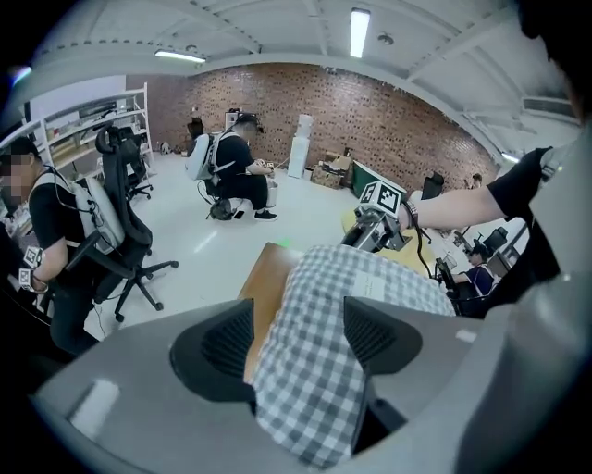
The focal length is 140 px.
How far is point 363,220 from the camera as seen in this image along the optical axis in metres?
0.307

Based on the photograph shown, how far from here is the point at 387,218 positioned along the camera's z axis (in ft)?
0.901

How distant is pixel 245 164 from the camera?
1.034 m

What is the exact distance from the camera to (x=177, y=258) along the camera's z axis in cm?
89.9

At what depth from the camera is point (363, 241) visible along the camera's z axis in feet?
0.921

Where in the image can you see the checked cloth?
(314,389)
